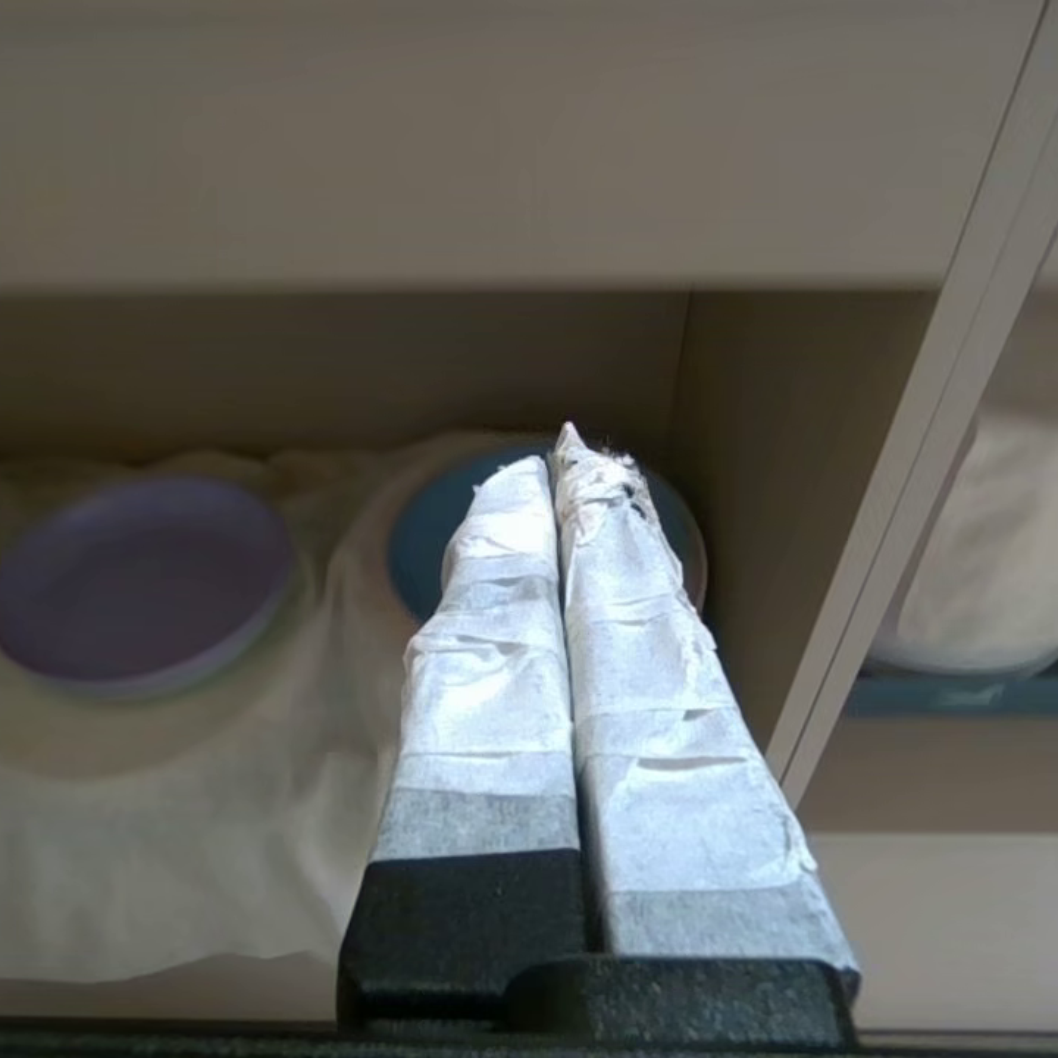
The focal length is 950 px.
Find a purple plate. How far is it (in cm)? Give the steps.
Position in the image: (140, 581)
Edges: (3, 653), (284, 521)
Size in the image = sqrt((284 - 3)**2 + (653 - 521)**2) = 310 px
Actual size ~ 18.9 cm
Depth = focal length * actual size / size in the image = 950 * 18.9 / 310 = 57.9 cm
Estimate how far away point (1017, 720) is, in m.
0.620
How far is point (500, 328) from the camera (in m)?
0.705
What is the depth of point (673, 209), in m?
0.288
